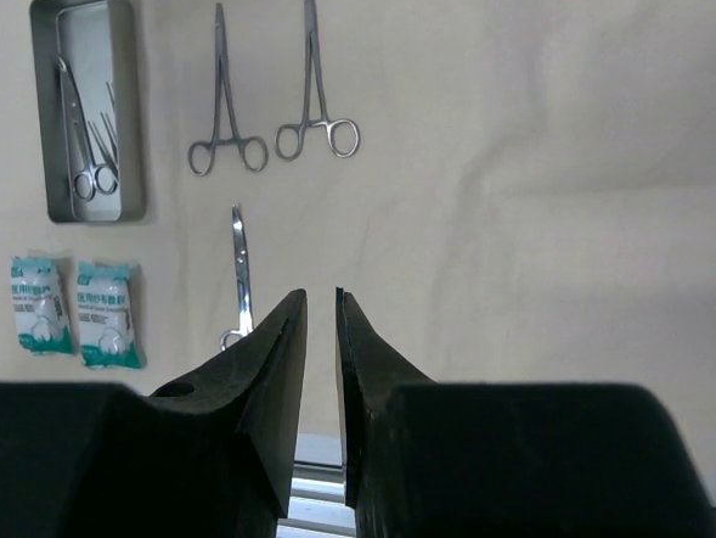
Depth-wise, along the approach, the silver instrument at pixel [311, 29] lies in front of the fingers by 281 millimeters.
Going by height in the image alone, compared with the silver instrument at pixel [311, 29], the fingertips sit lower.
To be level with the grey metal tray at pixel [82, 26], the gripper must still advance 348 millimeters.
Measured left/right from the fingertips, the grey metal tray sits 231 millimeters to the left.
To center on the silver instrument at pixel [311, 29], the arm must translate left.
